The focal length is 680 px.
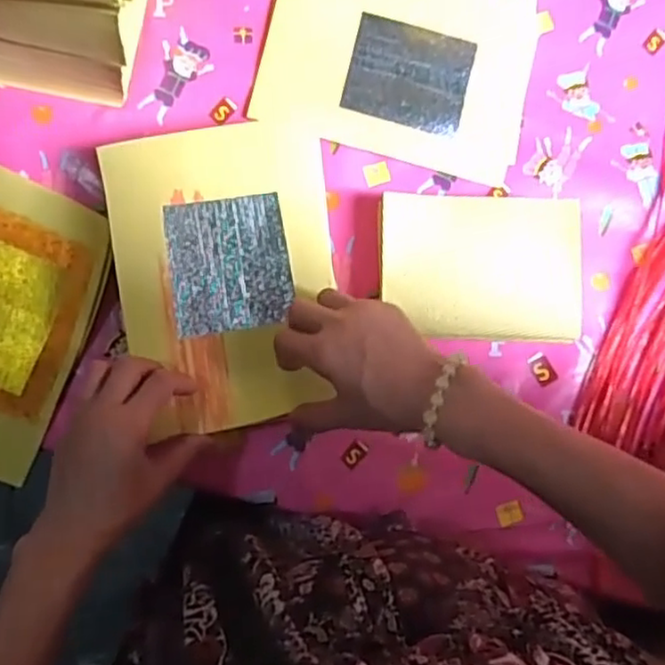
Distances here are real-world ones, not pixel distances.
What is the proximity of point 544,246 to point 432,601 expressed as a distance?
11.58 inches

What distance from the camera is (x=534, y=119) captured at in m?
0.601

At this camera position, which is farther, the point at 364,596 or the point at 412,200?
the point at 412,200

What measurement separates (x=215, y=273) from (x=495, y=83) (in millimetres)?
301

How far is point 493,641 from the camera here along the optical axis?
0.319 m

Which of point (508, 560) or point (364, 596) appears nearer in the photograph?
point (364, 596)

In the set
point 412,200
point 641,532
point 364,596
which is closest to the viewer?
point 641,532

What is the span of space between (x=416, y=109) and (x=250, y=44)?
0.502 feet

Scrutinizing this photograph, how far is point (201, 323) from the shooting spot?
51.1 cm

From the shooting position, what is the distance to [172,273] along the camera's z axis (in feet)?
1.668

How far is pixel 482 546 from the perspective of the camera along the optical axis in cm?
59.2

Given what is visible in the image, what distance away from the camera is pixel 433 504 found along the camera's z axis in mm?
583

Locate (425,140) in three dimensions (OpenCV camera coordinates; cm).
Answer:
(8.1, -16.7, 58.6)

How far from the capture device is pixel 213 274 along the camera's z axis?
1.685 feet

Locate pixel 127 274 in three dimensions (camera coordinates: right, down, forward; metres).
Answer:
(-0.152, -0.043, 0.502)

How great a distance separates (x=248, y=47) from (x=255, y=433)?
0.330 metres

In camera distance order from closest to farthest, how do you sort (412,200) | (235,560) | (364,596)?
(364,596) < (235,560) < (412,200)

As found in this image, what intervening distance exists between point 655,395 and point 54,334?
1.682ft

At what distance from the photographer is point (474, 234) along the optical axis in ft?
1.838

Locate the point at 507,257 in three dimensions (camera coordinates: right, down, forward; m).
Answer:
(0.144, -0.061, 0.557)

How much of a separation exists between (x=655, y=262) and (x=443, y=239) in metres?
0.199

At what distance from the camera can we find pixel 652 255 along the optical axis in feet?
1.972

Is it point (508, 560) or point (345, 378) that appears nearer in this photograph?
point (345, 378)
